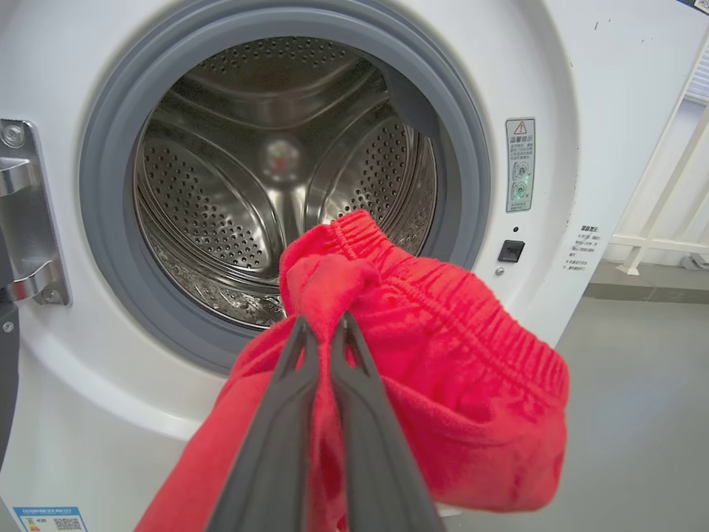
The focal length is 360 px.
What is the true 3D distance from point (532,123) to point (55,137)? Somewhere around 33.6 centimeters.
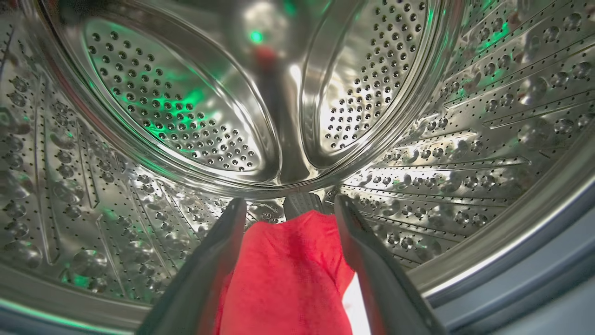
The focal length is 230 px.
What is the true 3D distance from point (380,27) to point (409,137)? Somewhere around 17.0 centimeters.
